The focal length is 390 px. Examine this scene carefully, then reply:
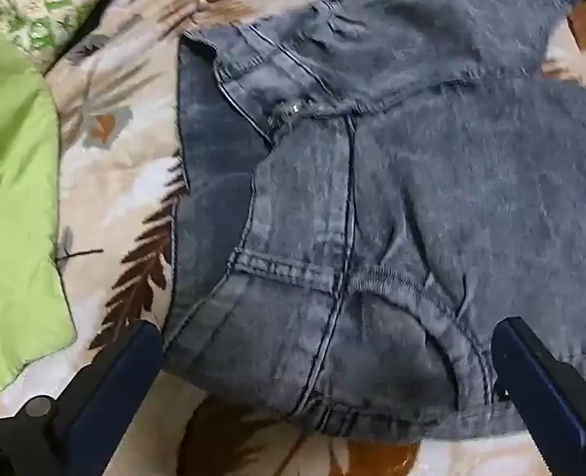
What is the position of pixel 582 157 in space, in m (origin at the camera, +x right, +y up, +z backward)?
(0.190, 0.050, -0.202)

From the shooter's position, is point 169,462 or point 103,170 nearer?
point 169,462

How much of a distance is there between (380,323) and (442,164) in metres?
0.102

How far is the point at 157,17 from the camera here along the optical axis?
0.393m

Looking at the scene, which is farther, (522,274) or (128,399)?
(522,274)

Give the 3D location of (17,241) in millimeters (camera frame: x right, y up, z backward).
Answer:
(-222, -7, -257)

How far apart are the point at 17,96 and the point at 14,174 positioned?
85 mm

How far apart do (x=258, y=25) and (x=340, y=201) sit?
23.7 cm

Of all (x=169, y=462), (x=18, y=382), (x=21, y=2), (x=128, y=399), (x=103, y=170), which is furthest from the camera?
(x=21, y=2)

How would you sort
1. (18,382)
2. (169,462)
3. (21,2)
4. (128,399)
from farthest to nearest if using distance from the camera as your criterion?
(21,2)
(18,382)
(169,462)
(128,399)

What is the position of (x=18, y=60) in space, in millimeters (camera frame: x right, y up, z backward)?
(-300, 178, -309)

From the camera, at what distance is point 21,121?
308 mm

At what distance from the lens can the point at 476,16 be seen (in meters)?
0.265

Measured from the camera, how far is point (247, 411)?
7.49 inches

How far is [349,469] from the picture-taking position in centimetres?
17.2

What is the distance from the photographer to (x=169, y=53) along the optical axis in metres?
0.378

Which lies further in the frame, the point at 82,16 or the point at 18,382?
the point at 82,16

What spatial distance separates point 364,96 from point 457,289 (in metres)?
0.150

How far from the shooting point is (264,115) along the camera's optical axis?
0.871 feet

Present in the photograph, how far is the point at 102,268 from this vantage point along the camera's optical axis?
0.253 m

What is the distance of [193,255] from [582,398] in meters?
0.209

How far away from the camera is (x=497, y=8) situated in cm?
29.3

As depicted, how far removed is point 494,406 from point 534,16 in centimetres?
36.5
